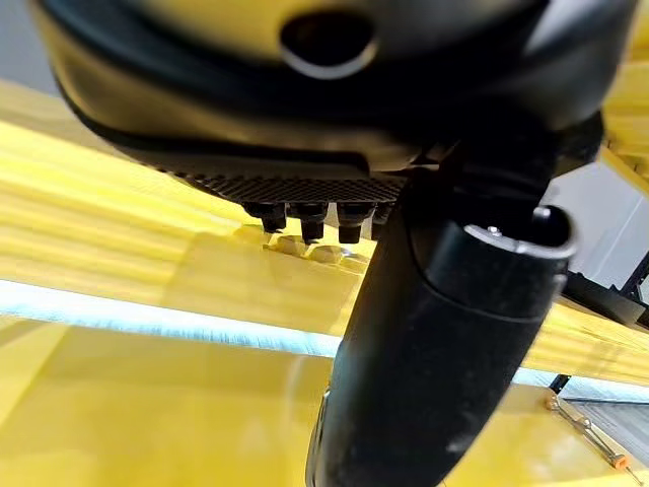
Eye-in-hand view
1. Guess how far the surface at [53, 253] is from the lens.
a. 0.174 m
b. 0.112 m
b
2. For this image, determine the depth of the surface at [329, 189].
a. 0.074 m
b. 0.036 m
a
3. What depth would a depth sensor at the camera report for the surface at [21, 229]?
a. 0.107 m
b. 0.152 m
a
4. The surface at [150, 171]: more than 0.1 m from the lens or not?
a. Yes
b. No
a
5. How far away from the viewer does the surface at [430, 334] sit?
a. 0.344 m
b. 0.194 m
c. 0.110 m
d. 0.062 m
d
